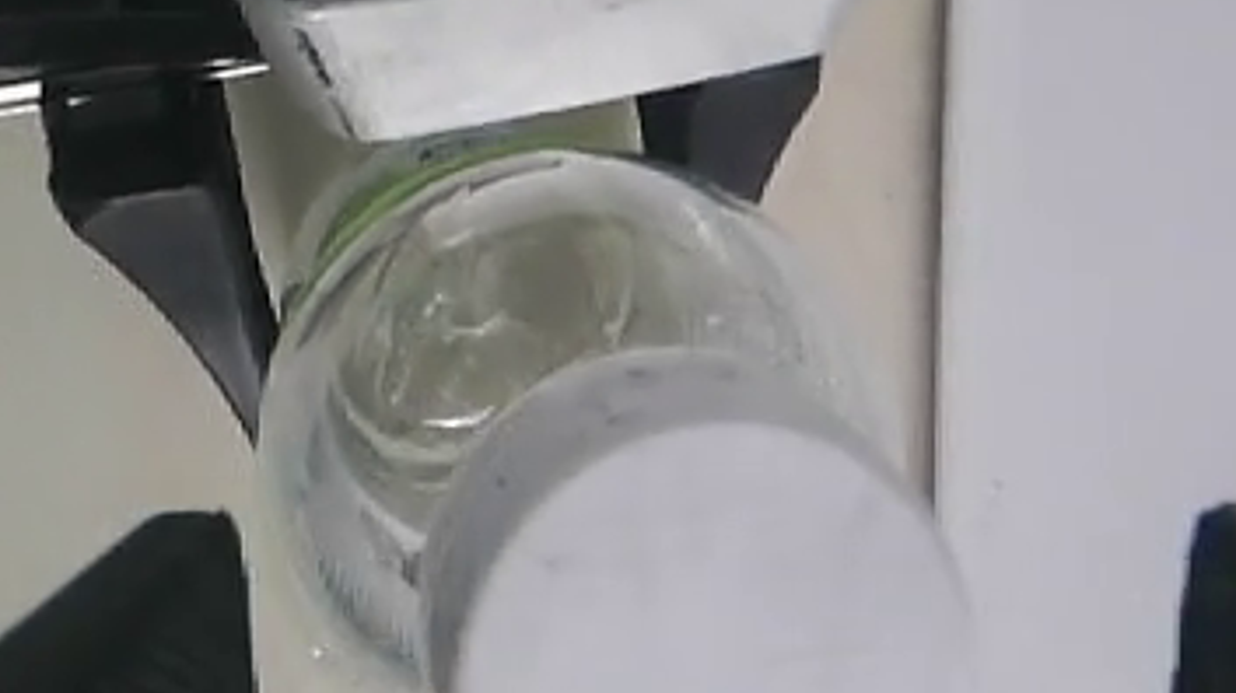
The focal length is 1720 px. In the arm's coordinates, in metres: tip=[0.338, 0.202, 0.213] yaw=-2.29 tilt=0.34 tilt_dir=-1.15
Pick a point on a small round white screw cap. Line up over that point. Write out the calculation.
Small round white screw cap: at (702, 691)
Spot straight below the gripper: (724, 639)
Error right in the picture ~ -0.001 m
Error up in the picture ~ -0.003 m
Picture right, in the arm's axes = (cos(yaw), sin(yaw)) = (cos(-2.29), sin(-2.29)) = (-0.659, -0.752)
Picture up, in the arm's axes = (-sin(yaw), cos(yaw)) = (0.752, -0.659)
Move = error right * picture right + error up * picture up = -0.001 * (-0.659, -0.752) + (-0.003) * (0.752, -0.659) = (-0.002, 0.003) m
Goal = tip + move = (0.338, 0.202) + (-0.002, 0.003) = (0.336, 0.205) m
Length of the move = sqrt((-0.002)**2 + 0.003**2) = 0.004 m
Lined up before the move (within 0.02 m)? 0.004 < 0.02, so yes
